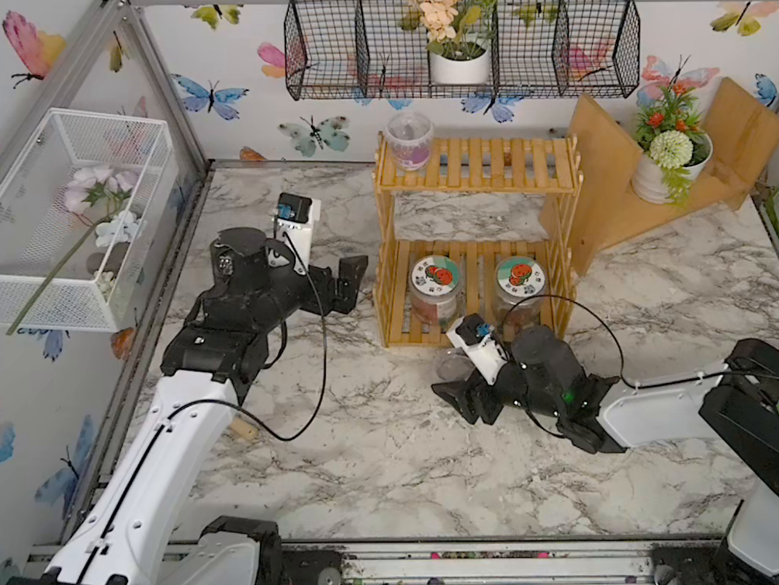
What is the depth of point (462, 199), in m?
1.180
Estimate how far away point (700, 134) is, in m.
1.006
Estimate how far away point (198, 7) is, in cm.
100.2
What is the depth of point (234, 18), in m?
1.018
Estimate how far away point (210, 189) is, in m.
1.197
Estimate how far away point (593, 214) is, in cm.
97.6
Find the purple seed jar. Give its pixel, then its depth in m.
(410, 133), 0.807 m
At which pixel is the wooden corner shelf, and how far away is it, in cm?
(599, 207), 96.2 cm
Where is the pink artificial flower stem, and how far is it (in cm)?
(98, 192), 75.9 cm
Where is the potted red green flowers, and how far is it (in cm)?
(669, 131), 96.1 cm
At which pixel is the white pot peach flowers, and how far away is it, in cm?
(455, 17), 84.2 cm
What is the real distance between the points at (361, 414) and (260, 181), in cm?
55.8
